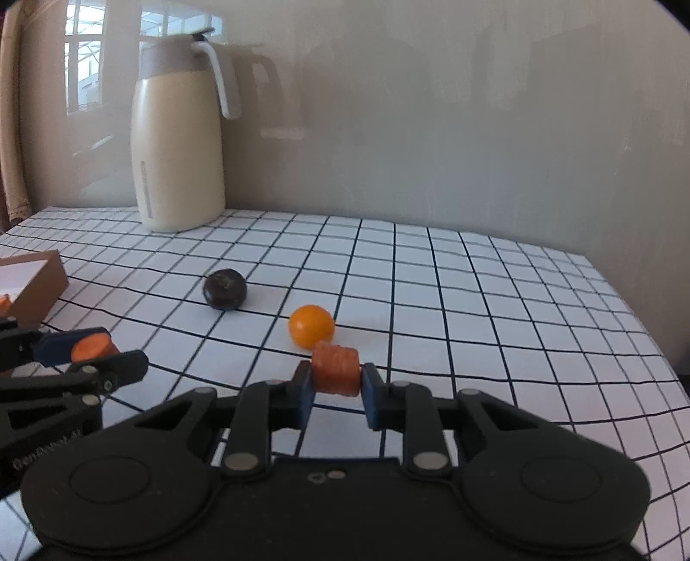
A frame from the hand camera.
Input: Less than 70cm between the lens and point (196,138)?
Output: yes
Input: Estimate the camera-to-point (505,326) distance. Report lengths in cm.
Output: 26.4
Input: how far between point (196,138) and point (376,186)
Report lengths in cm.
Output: 25.3
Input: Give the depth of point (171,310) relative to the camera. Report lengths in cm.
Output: 26.0
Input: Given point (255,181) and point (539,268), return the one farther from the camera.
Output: point (255,181)
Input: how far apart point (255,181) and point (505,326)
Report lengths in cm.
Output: 39.0
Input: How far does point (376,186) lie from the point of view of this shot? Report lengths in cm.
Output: 43.5
